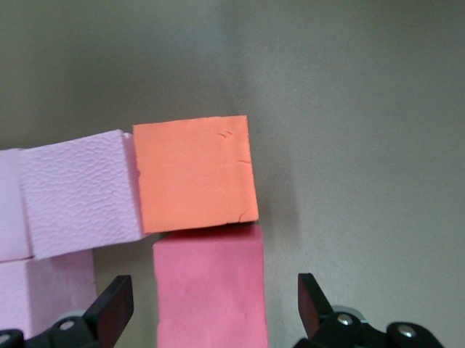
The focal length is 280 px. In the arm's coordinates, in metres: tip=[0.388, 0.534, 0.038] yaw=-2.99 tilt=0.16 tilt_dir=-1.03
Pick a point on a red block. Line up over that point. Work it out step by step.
Red block: at (211, 290)
Where the gripper would land: (215, 277)
Error right in the picture ≈ 0.001 m
Error up in the picture ≈ 0.001 m
Picture right, in the arm's axes = (cos(yaw), sin(yaw)) = (cos(-2.99), sin(-2.99)) = (-0.989, -0.151)
Picture up, in the arm's axes = (-sin(yaw), cos(yaw)) = (0.151, -0.989)
Move = error right × picture right + error up × picture up = 0.001 × (-0.989, -0.151) + 0.001 × (0.151, -0.989) = (-0.001, -0.001) m
New position = tip + move = (0.388, 0.534) + (-0.001, -0.001) = (0.387, 0.533) m
Length of the move = √((-0.001)² + (-0.001)²) = 0.001 m
Lined up already (within 0.02 m)? 0.001 < 0.02, so yes
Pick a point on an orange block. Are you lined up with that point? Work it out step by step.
Orange block: at (195, 174)
Where the gripper would land: (215, 277)
Error right in the picture ≈ -0.008 m
Error up in the picture ≈ 0.060 m
Picture right, in the arm's axes = (cos(yaw), sin(yaw)) = (cos(-2.99), sin(-2.99)) = (-0.989, -0.151)
Picture up, in the arm's axes = (-sin(yaw), cos(yaw)) = (0.151, -0.989)
Move = error right × picture right + error up × picture up = -0.008 × (-0.989, -0.151) + 0.060 × (0.151, -0.989) = (0.017, -0.058) m
New position = tip + move = (0.388, 0.534) + (0.017, -0.058) = (0.405, 0.476) m
Length of the move = √(0.017² + (-0.058)²) = 0.060 m
Lined up (within 0.02 m)? 0.060 ≥ 0.02, so no
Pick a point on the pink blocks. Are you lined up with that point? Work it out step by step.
Pink blocks: at (80, 196)
Where the gripper would land: (215, 277)
Error right in the picture ≈ -0.069 m
Error up in the picture ≈ 0.049 m
Picture right, in the arm's axes = (cos(yaw), sin(yaw)) = (cos(-2.99), sin(-2.99)) = (-0.989, -0.151)
Picture up, in the arm's axes = (-sin(yaw), cos(yaw)) = (0.151, -0.989)
Move = error right × picture right + error up × picture up = -0.069 × (-0.989, -0.151) + 0.049 × (0.151, -0.989) = (0.076, -0.038) m
New position = tip + move = (0.388, 0.534) + (0.076, -0.038) = (0.464, 0.496) m
Length of the move = √(0.076² + (-0.038)²) = 0.085 m
Lined up (within 0.02 m)? 0.085 ≥ 0.02, so no
